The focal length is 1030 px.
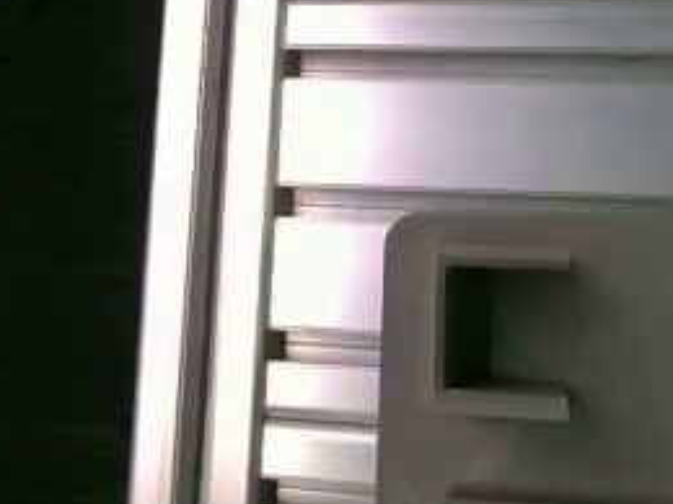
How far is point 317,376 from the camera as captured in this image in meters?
0.280

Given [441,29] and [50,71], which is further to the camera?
[50,71]

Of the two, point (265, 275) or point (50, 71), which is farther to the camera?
point (50, 71)

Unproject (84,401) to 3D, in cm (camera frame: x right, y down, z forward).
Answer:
(-25.7, 15.1, 107.0)

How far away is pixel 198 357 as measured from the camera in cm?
28.9

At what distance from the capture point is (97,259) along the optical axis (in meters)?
1.065

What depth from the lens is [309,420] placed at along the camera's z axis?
283mm

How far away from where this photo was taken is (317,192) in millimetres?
282

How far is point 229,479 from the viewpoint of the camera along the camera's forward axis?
0.938ft

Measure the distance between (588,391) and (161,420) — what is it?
115 mm

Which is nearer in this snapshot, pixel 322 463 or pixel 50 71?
pixel 322 463

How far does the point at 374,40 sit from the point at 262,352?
0.298 feet

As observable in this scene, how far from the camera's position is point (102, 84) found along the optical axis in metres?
1.064

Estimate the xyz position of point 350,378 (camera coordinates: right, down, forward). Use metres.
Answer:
(0.004, 0.033, 0.279)

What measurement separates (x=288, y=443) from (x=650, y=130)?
0.420 feet

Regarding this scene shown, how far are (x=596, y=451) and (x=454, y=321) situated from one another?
0.162 feet

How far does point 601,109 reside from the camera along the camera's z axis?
27.2cm

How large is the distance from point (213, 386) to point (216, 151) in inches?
2.54

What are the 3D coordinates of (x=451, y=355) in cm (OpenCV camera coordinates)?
(3.0, 2.6, 26.9)

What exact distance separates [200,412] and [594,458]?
106 mm

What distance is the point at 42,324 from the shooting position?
107.5 cm
